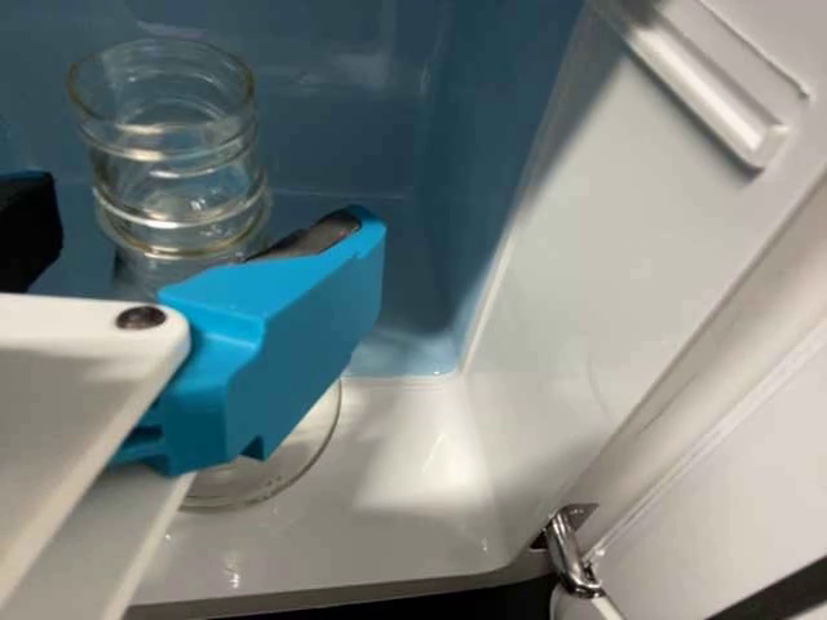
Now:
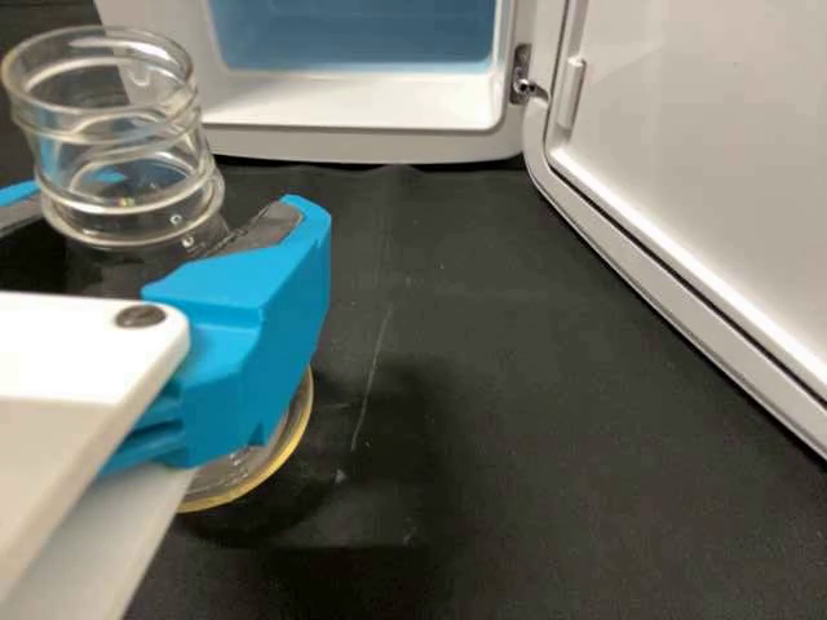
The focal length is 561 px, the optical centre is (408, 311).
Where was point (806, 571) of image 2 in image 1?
out of view
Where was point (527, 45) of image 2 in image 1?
[590, 505]
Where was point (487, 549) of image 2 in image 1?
out of view
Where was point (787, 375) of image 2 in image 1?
out of view
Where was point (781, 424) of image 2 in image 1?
out of view
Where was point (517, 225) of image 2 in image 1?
out of view
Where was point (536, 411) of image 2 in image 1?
out of view
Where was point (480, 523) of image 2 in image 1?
out of view
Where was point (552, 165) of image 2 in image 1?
out of view
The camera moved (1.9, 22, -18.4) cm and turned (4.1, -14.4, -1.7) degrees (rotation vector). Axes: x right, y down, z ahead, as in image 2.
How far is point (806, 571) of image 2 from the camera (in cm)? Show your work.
Same point in image 1: out of view, so can't triangulate
Estimated depth ≈ 18.7 cm
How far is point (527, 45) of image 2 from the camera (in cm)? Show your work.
Same point in image 1: (590, 505)
Lens distortion: small
With the camera's turn undone = (590, 505) rotated by (-4.1, 14.4, 1.7) degrees = (765, 588)
Disparity in y = 588 - 45 = 543 px
Pixels from centre = 588 - 311 = 277 px
Depth = (focal length * move down - pixels from centre * move ahead) / disparity = (561 * 22 - 277 * (-18.4)) / 543 = (12342 - (-5096.8)) / 543 = 17438.8 / 543 = 32.1 cm
